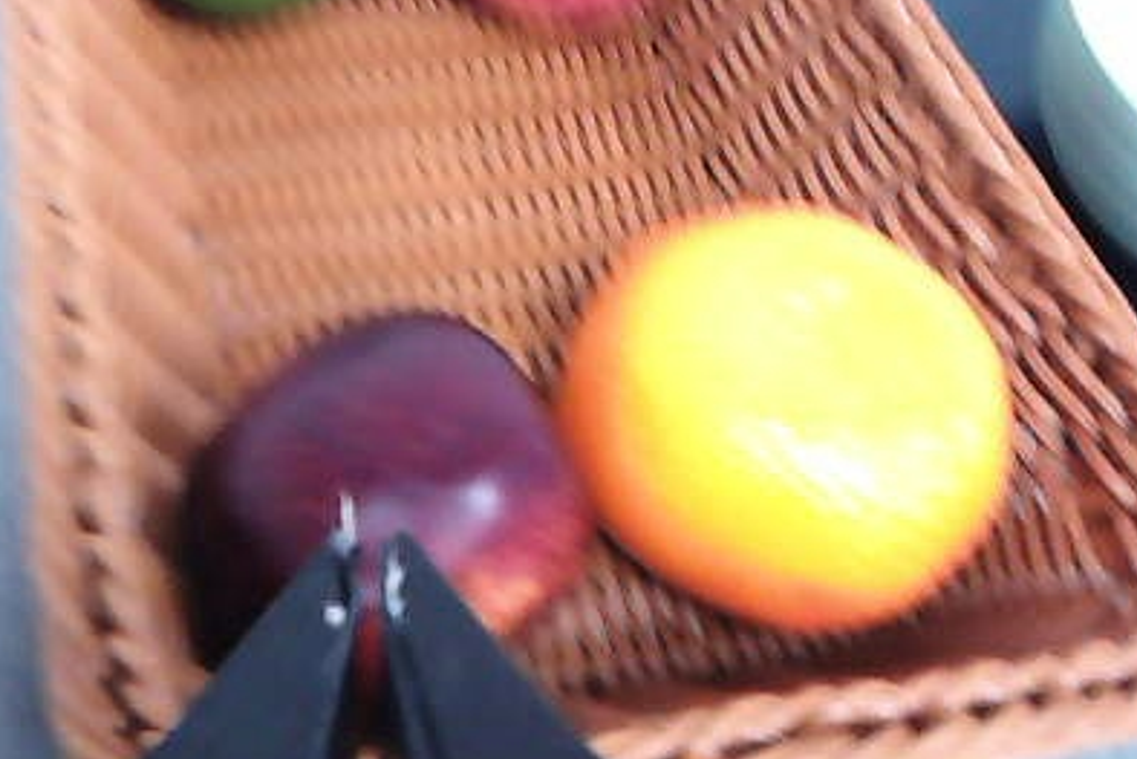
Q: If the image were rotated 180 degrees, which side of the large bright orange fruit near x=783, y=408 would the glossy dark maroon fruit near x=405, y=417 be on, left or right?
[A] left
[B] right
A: B
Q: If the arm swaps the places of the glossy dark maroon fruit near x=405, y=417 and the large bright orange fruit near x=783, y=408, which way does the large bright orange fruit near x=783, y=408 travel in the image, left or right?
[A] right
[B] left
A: B
